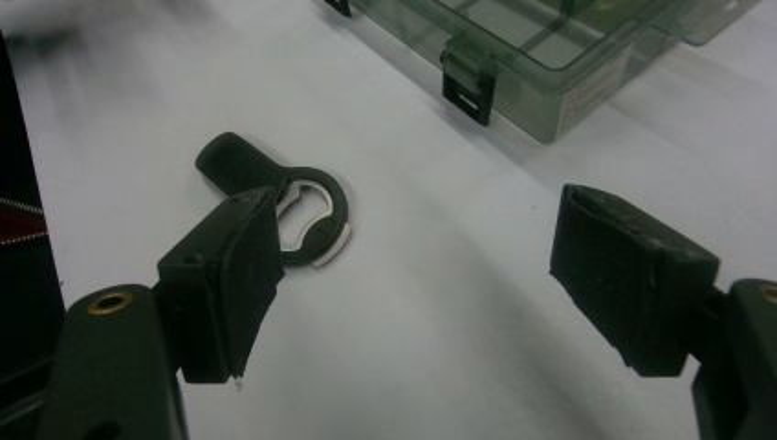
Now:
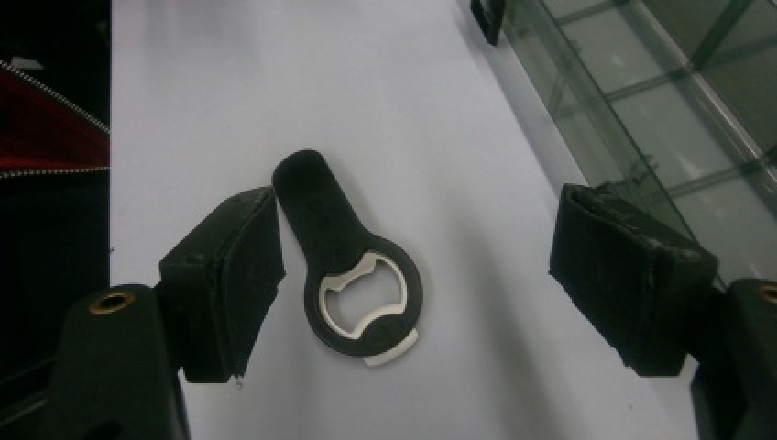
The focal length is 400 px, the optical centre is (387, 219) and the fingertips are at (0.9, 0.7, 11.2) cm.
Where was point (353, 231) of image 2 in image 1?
[272, 171]
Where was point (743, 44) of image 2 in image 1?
out of view
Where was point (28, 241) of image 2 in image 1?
out of view
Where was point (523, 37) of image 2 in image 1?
out of view
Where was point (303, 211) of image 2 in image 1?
[230, 173]
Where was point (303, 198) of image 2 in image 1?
[227, 165]
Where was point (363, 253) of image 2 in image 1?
[287, 185]
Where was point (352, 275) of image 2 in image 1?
[282, 206]
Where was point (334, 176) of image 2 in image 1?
[248, 142]
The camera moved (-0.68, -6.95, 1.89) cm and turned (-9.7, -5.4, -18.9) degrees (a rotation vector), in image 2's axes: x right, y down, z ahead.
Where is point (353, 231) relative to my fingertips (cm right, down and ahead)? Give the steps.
Match in image 1: (272, 171)
Lens distortion: small
With the camera's turn undone = (272, 171) rotated by (9.7, 5.4, 18.9) degrees = (341, 73)
Disparity in y = 73 - 231 = -158 px
Pixels from centre = 73 - 219 = -146 px
Depth = (focal length * move down - pixels from centre * move ahead) / disparity = (400 * (-6.95) - (-146) * 1.89) / (-158) = (-2780 - (-275.94)) / (-158) = -2504.06 / (-158) = 15.8 cm
Right of the camera = (x - centre x) * depth / focal length = (353 - 387) * 15.8 / 400 = -1.3 cm
Down from the camera = (y - centre y) * depth / focal length = (231 - 219) * 15.8 / 400 = 0.5 cm
Offset = (right, down, depth) - fingertips = (-1.3, 0.5, 15.8) - (0.9, 0.7, 11.2) = (-2.2, -0.2, 4.6) cm
Between the fingers? no
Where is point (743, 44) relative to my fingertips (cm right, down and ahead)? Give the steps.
Match in image 1: out of view, so can't triangulate
Estimated depth ~ 15.5 cm
Right of the camera = (x - centre x) * depth / focal length = (743 - 387) * 15.5 / 400 = 13.8 cm
Down from the camera = (y - centre y) * depth / focal length = (44 - 219) * 15.5 / 400 = -6.8 cm
Offset = (right, down, depth) - fingertips = (13.8, -6.8, 15.5) - (0.9, 0.7, 11.2) = (12.9, -7.5, 4.3) cm
Between the fingers? no
